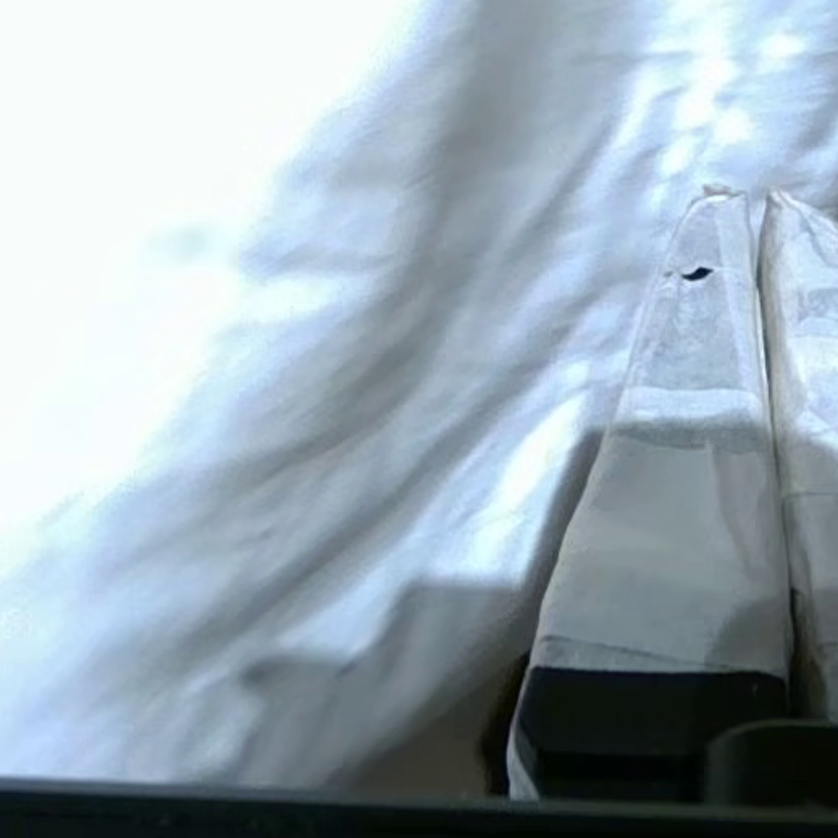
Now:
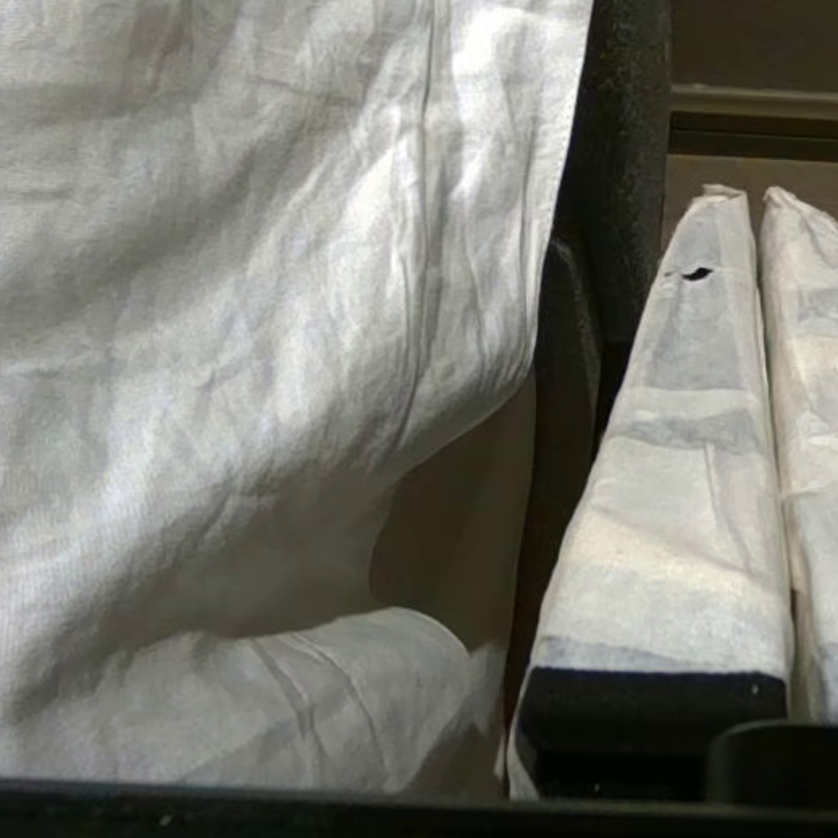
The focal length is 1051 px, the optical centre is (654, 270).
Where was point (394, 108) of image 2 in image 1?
[578, 368]
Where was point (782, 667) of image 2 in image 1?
on the gripper
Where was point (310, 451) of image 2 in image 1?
[415, 718]
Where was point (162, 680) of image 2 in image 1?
out of view
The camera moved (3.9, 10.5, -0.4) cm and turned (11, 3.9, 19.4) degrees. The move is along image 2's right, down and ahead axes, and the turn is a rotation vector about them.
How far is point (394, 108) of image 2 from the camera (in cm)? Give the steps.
In image 1: (578, 368)
Lens distortion: small
Corrected for the turn = (578, 368) rotated by (-11, -3.9, -19.4) degrees = (576, 609)
Disparity in y = 609 - 108 = 501 px
Pixels from centre = 609 - 270 = 339 px
Depth = (focal length * move down - pixels from centre * move ahead) / disparity = (1051 * 10.5 - 339 * (-0.4)) / 501 = (11035.5 - (-135.6)) / 501 = 11171.1 / 501 = 22.3 cm
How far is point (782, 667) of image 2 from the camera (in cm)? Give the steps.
In image 1: it moves with the camera, so can't triangulate
Depth ~ 7.3 cm
